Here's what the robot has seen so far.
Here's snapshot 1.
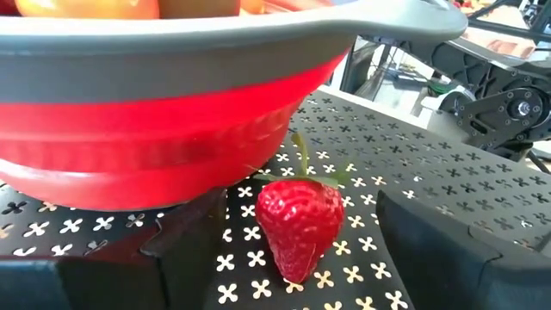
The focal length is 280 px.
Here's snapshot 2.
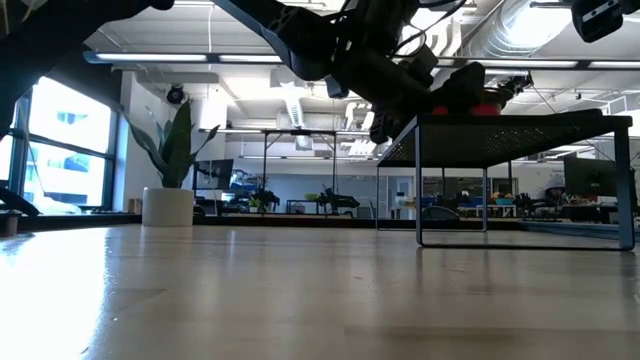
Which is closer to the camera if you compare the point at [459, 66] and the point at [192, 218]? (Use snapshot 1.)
the point at [192, 218]
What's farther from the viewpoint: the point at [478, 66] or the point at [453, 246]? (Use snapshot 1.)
the point at [478, 66]
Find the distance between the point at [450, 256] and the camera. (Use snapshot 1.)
0.067 m
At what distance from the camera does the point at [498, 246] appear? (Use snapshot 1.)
0.062 m
